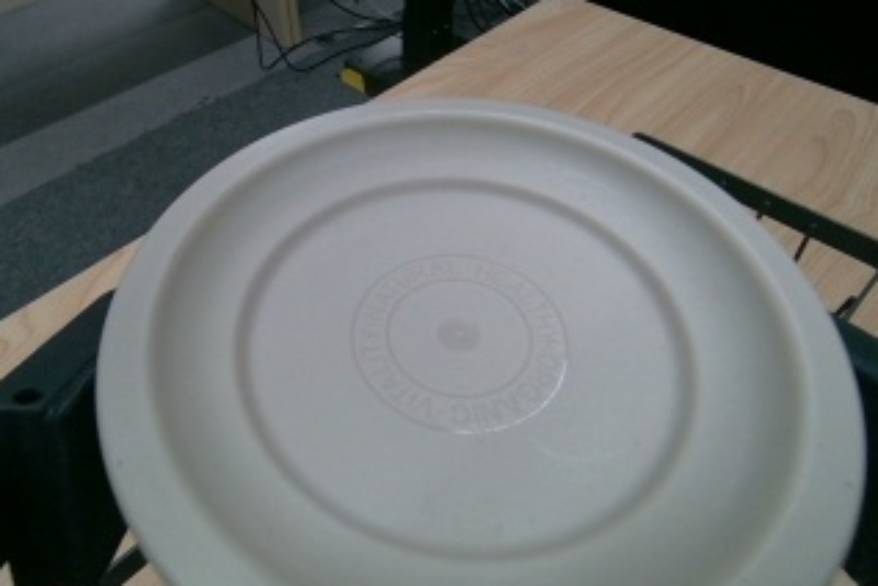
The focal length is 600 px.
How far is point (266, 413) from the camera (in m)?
0.069
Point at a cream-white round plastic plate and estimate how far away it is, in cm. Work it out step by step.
Position in the image: (476, 377)
Endpoints: (100, 348), (840, 348)
Size in the image = 840 - 100 = 740 px
Real size ≈ 8.3 cm
Depth = focal length × real size / size in the image = 600 × 8.3 / 740 = 6.7 cm
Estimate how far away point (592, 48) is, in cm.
45.3
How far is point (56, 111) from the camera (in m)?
1.433
